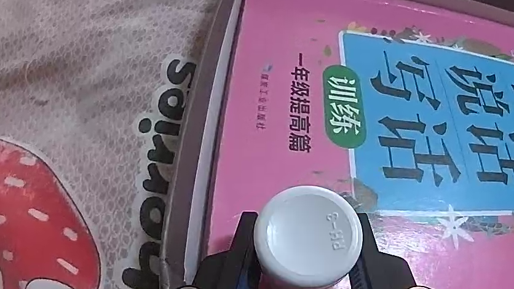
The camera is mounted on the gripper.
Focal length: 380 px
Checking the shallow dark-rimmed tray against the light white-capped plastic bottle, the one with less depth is the light white-capped plastic bottle.
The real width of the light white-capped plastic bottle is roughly 28mm.
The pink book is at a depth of 202mm.
